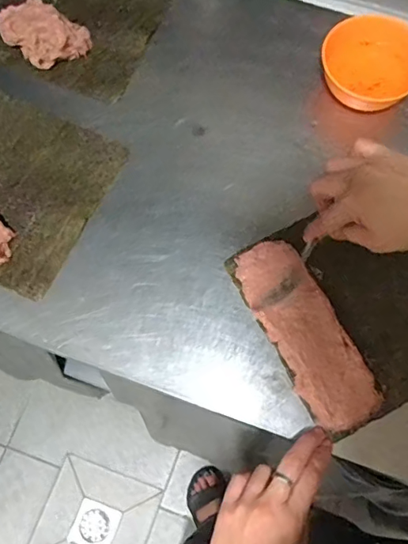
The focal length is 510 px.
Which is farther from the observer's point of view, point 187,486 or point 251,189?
point 187,486

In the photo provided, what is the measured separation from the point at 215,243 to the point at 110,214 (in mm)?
111

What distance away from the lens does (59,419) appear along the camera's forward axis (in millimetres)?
1205

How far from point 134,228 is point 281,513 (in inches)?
11.68

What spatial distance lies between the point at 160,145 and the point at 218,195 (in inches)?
3.34

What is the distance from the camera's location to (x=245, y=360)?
1.543 ft

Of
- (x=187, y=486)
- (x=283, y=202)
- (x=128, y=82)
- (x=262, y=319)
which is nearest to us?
(x=262, y=319)

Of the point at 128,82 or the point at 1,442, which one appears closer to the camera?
the point at 128,82

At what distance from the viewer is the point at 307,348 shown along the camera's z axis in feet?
1.514

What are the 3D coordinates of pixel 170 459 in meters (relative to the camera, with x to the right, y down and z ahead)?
(-0.079, 0.441, 1.182)

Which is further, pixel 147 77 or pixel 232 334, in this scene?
pixel 147 77

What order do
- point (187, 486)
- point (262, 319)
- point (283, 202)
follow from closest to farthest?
point (262, 319)
point (283, 202)
point (187, 486)

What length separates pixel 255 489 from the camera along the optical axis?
0.411 m

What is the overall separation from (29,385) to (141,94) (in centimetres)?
86.4

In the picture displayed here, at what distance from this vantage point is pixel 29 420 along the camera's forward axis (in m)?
1.206

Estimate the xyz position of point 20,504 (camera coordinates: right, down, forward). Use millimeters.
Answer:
(-422, 537, 1155)

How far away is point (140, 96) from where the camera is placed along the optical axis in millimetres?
572

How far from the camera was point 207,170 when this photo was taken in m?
0.546

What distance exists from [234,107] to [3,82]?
257mm

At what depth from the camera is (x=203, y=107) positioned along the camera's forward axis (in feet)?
1.866

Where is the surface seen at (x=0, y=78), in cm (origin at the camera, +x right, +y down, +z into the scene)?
(-22.7, -21.5, 57.9)

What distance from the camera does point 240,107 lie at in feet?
1.860

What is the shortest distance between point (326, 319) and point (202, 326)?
0.116 m
